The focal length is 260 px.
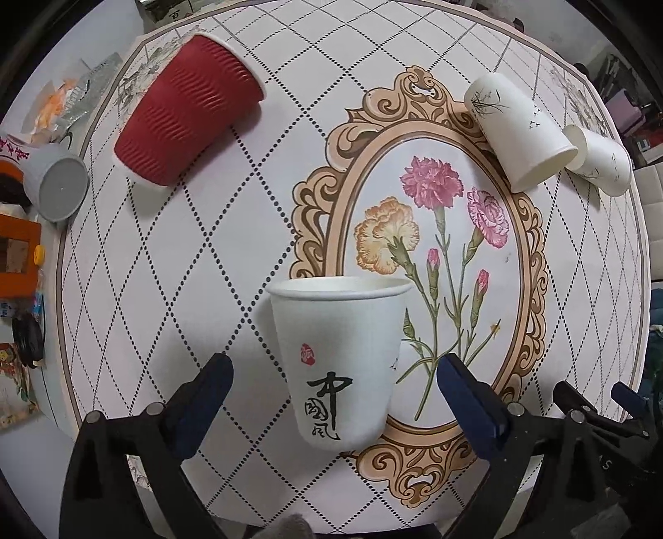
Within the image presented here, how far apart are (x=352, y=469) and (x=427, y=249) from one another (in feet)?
0.60

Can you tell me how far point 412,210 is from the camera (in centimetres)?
17.2

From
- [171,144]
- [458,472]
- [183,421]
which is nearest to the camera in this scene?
[183,421]

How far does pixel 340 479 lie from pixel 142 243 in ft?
0.86

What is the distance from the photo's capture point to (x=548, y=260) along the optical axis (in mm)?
168

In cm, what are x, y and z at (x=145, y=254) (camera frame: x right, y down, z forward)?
(-16.0, -2.3, 17.4)

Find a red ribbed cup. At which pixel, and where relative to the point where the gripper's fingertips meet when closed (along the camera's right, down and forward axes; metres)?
(186,111), offset (-0.096, -0.146, -0.011)

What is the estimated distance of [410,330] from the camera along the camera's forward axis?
0.17m

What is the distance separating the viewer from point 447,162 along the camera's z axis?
17.3 centimetres

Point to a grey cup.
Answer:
(56, 189)

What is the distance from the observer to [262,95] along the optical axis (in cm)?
15.0

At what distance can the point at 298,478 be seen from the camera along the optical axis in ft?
0.54

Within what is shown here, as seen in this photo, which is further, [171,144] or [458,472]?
[458,472]

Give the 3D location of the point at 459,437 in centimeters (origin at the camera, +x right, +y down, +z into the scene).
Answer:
(10.6, 13.1, 16.4)

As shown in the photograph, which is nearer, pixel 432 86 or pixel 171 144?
pixel 171 144

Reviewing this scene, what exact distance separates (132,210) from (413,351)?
27.0 centimetres

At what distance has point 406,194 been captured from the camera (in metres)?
0.17

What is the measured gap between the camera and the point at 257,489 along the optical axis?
0.16m

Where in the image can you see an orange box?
(16, 248)

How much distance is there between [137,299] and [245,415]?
5.26 inches
